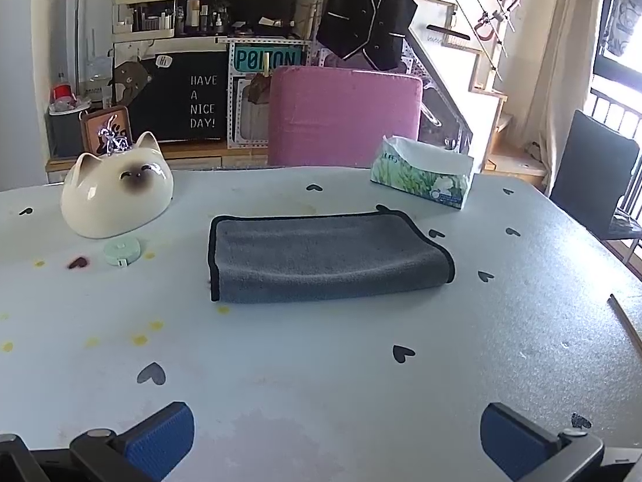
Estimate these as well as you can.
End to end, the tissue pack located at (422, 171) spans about 17.1 cm.
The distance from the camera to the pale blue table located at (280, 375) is 40.1 cm.
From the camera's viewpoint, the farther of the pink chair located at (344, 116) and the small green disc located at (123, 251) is the pink chair.
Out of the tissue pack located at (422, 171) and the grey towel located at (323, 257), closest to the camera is the grey towel.
